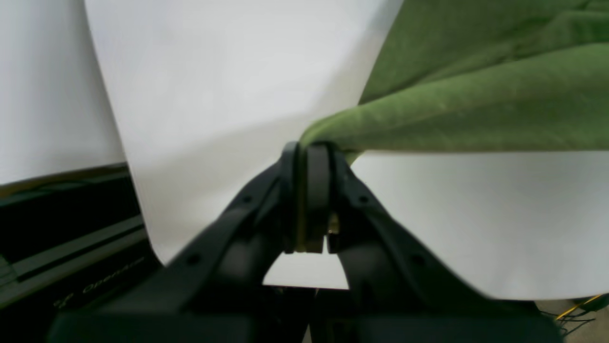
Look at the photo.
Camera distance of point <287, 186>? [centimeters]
The depth is 9.4 cm.
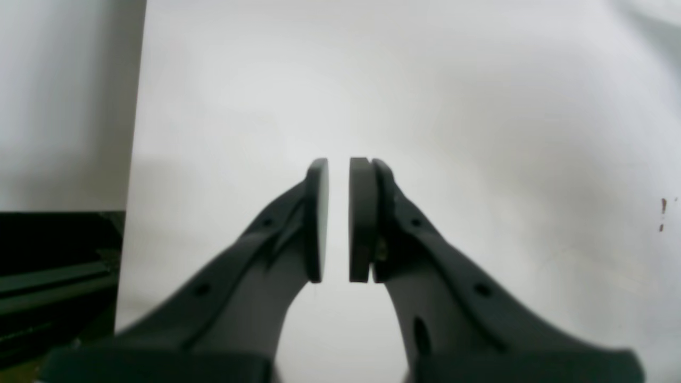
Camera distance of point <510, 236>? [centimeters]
The depth is 21.3 cm.
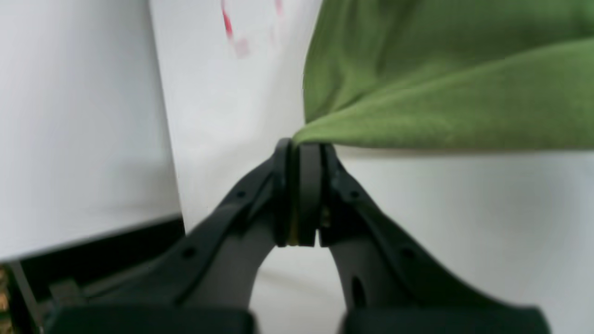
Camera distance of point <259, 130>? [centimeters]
The depth is 29.8 cm.
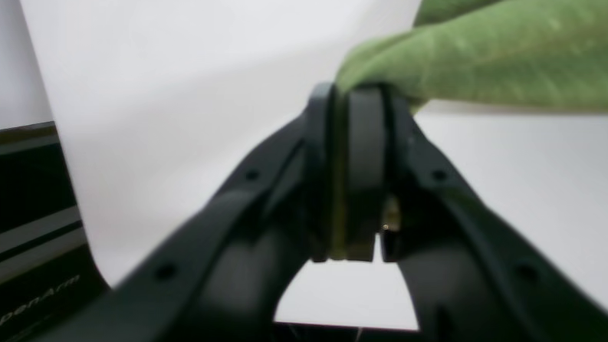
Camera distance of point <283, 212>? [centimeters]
The depth is 8.7 cm.
